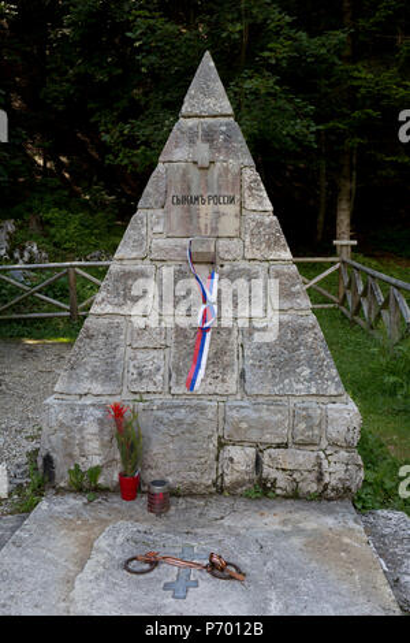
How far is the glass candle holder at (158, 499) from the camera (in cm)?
279.5
